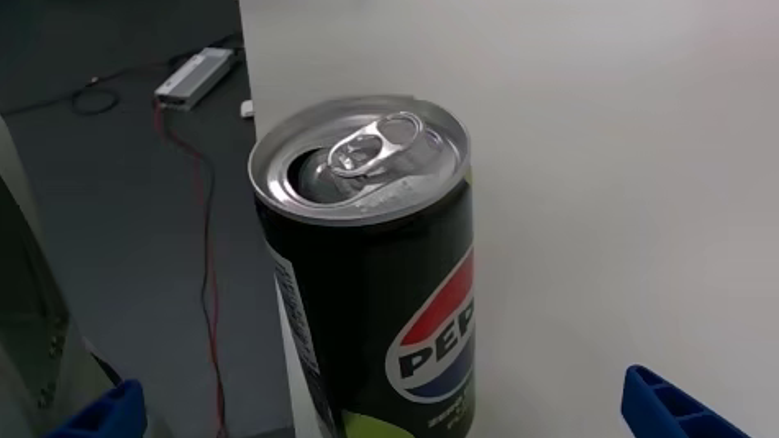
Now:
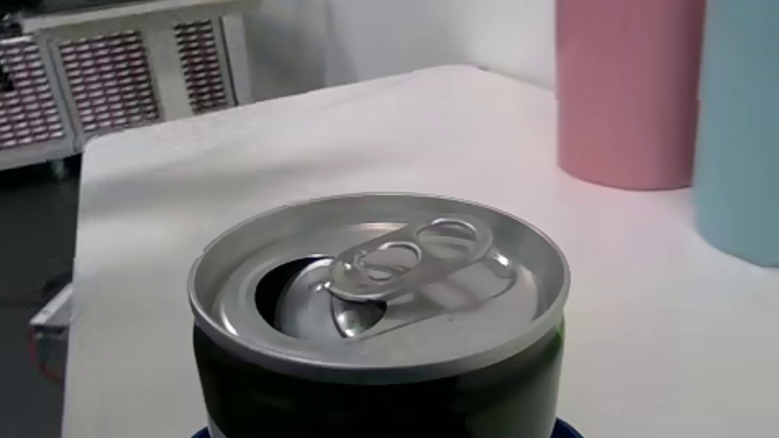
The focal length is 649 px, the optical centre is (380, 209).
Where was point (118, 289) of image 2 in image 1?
out of view
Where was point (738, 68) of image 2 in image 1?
out of view
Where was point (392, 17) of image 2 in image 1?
out of view
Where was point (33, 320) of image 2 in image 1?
[158, 90]
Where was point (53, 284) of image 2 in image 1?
[173, 60]
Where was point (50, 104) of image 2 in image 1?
out of view
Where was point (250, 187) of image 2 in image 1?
out of view
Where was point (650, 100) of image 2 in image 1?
out of view
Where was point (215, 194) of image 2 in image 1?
out of view
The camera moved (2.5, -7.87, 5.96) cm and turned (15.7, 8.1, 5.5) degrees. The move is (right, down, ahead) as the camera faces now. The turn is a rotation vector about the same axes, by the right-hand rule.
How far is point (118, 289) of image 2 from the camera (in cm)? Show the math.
Match in image 1: out of view, so can't triangulate
Depth by eye: about 49.1 cm
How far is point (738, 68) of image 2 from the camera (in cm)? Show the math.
Match in image 1: out of view, so can't triangulate
Depth by eye: about 39.6 cm
